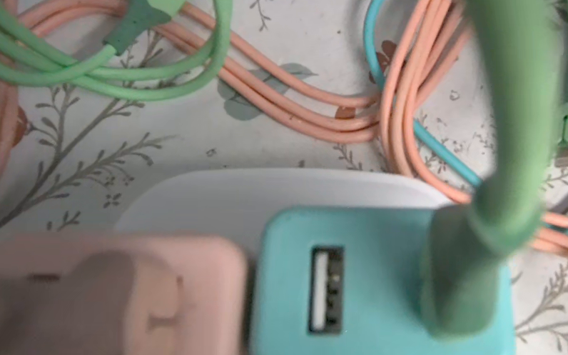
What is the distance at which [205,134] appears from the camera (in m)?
0.168

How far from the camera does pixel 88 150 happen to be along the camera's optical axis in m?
0.171

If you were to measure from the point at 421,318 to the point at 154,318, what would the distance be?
39 millimetres

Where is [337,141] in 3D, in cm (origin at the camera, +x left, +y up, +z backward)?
(-1.9, 1.2, -16.1)

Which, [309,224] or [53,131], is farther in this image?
[53,131]

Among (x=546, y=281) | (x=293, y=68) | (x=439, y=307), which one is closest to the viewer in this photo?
(x=439, y=307)

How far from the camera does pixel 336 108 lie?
165mm

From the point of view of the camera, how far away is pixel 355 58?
6.66 inches

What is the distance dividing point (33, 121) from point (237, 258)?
0.124m

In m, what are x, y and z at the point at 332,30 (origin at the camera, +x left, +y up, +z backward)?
(-0.019, 0.050, -0.173)

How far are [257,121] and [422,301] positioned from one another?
0.106 m

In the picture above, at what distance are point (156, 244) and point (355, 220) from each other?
0.101 ft

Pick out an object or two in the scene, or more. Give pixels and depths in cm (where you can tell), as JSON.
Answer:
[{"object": "thick green cable", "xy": [481, 26]}, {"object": "rounded white plastic socket block", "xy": [258, 192]}, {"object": "dusty-pink square plug", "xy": [111, 322]}, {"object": "teal square plug", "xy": [384, 301], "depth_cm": 7.2}]

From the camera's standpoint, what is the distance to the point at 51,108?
176 mm

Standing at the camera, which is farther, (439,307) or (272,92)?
(272,92)

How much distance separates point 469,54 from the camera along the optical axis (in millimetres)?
165

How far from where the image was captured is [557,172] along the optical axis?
0.495ft

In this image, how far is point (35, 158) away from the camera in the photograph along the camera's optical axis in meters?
0.172
